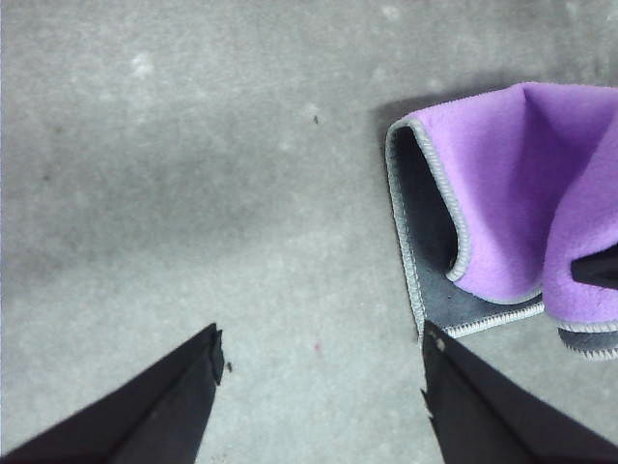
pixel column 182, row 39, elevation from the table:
0 cm
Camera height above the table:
21 cm
